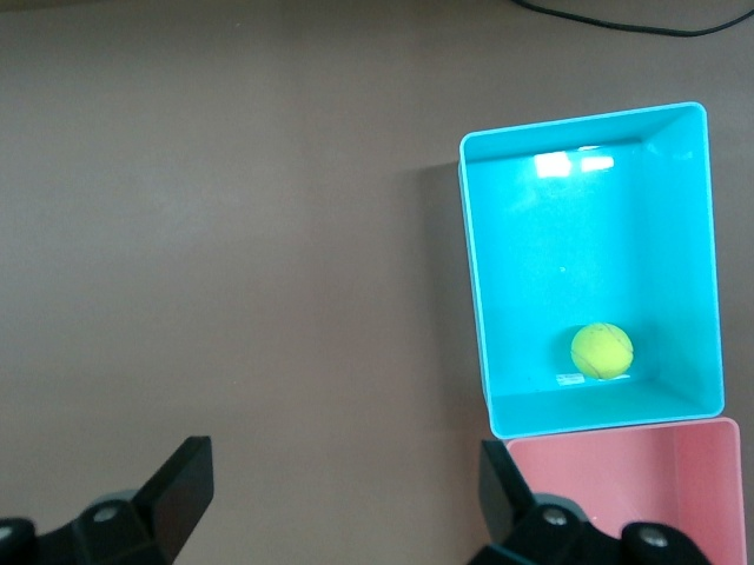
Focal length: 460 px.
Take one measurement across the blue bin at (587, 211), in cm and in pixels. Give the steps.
Real size ≈ 32.2 cm
Edge pixels: (579, 117), (612, 425)
Size in pixels = √((612 − 579)² + (425 − 117)²) = 310 px
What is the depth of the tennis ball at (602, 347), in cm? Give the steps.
Real size ≈ 6.3 cm
Edge pixels: (602, 323), (602, 378)
Size in pixels = 378 − 323 = 55 px
Depth = focal length × real size / size in pixels = 460 × 6.3 / 55 = 52.7 cm
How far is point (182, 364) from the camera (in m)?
0.60
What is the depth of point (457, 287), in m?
0.57
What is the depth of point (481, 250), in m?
0.57
